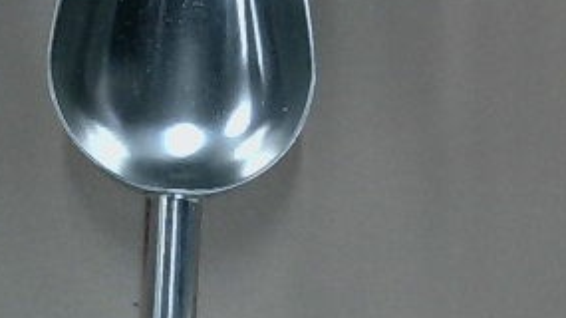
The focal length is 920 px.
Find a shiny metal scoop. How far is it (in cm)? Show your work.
Pixel: (181, 22)
Opposite edges: (78, 148), (290, 148)
Apparent size = 290 - 78 = 212 px
Physical size ~ 7.7 cm
Distance from the camera = focal length * physical size / apparent size = 920 * 7.7 / 212 = 33.4 cm
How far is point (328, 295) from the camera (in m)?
0.381
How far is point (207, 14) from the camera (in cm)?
34.0
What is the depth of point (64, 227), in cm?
37.1
